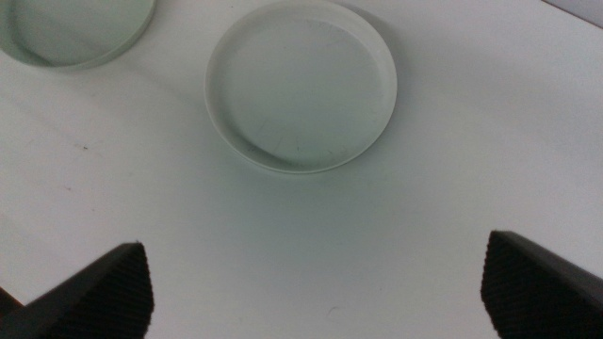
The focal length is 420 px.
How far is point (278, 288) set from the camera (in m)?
0.371

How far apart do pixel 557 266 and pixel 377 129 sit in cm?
31.7

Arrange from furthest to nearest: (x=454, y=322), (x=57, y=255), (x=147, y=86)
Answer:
(x=147, y=86), (x=57, y=255), (x=454, y=322)

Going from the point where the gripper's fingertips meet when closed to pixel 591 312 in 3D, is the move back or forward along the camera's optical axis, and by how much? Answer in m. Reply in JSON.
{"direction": "back", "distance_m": 0.042}

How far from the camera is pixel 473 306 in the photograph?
0.362 m

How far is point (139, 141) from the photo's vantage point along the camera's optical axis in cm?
41.7

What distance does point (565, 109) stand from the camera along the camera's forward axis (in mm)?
417

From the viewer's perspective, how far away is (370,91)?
424 mm

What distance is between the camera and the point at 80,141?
41.9 cm

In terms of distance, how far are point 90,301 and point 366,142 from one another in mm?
333

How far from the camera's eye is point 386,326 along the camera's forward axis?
1.178ft

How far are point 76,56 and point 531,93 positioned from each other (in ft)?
1.526

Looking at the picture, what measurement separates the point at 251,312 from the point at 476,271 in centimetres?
19.8

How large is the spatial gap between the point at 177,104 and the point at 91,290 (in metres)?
0.357

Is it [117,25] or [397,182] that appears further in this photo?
[117,25]

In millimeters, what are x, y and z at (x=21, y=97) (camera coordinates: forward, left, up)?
(435, 279, 76)

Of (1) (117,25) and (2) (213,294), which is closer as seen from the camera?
(2) (213,294)

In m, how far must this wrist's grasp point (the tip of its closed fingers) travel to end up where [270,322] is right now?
0.263

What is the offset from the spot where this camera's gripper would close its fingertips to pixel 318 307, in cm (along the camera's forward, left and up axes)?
(24.7, -1.3, -8.4)

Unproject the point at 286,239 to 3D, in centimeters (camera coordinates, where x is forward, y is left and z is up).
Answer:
(38.4, 0.8, -6.1)

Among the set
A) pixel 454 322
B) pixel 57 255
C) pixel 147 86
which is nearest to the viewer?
pixel 454 322

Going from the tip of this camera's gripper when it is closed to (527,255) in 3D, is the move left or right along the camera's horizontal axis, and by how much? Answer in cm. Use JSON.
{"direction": "right", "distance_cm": 4.6}

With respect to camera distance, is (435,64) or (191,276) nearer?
(191,276)

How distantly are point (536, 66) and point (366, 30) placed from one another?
0.176m

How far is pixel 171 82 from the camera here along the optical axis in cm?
43.7

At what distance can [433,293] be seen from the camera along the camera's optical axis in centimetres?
36.6

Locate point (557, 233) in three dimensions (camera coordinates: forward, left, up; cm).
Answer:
(37.9, -23.2, -5.4)
